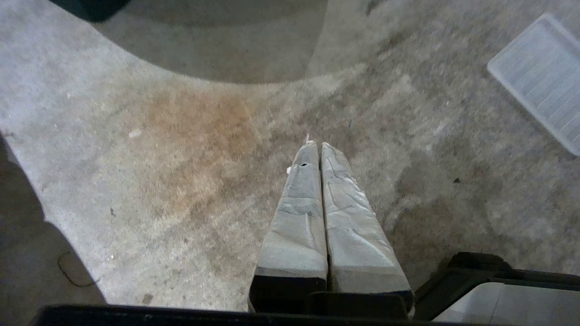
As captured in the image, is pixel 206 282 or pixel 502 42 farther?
pixel 502 42

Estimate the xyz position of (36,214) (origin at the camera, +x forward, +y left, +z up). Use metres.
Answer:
(0.613, 0.528, -0.098)

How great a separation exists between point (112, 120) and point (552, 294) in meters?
0.79

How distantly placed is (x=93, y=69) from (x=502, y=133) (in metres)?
0.89

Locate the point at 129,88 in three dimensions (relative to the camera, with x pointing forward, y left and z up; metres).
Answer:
(0.635, 0.346, 0.173)

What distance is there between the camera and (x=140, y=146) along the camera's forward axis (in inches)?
24.45

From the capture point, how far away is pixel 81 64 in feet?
2.12

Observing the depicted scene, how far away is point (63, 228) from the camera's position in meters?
0.61

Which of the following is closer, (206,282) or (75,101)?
(206,282)

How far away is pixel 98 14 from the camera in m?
0.61

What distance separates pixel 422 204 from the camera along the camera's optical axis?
0.60 meters

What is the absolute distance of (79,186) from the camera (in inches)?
24.27

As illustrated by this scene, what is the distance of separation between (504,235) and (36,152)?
0.99m

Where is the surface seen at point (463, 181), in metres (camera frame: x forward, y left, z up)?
(0.600, -0.360, -0.028)

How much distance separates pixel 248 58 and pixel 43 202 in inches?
20.81

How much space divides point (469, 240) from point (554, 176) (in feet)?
0.73

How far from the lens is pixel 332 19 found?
2.103 ft

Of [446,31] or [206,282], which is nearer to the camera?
[206,282]

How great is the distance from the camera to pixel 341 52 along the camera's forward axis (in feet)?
2.08

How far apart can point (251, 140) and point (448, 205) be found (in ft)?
1.40

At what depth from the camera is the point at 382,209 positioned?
0.60 metres
